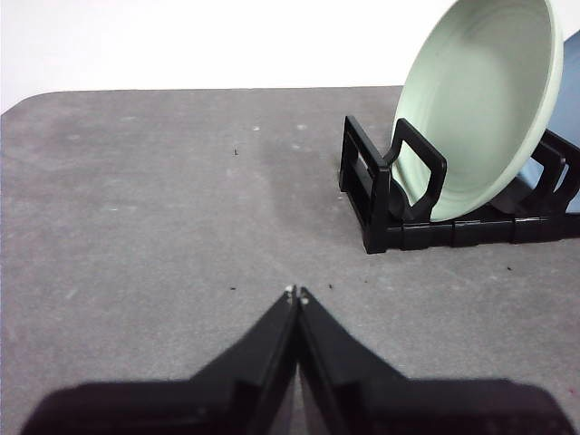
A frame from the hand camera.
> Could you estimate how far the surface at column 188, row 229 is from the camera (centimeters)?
The camera is 36.6 centimeters from the surface at column 188, row 229.
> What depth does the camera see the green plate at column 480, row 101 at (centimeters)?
It's about 34.7 centimeters away.
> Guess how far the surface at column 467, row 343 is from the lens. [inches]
Looks like 10.5 inches.
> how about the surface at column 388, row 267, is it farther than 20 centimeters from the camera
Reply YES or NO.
YES.
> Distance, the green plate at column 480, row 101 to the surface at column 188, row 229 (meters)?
Estimated: 0.273 meters.
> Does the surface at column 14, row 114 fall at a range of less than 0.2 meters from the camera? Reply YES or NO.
NO.
